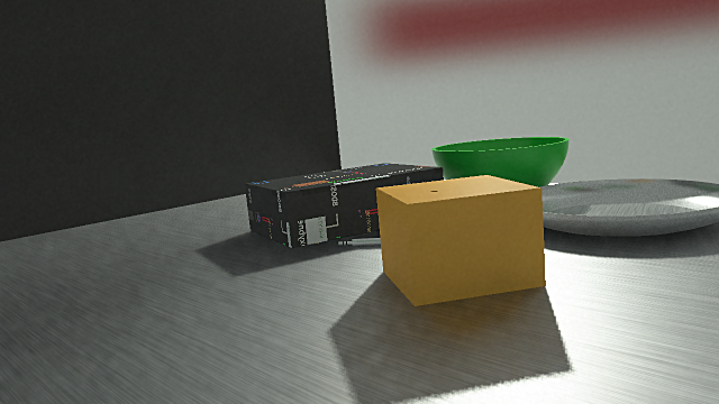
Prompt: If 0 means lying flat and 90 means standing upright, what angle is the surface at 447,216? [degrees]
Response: 90

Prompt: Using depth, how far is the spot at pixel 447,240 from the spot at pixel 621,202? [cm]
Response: 34.2

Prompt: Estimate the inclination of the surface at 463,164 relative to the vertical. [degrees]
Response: 16

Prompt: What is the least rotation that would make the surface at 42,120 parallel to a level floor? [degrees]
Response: 90

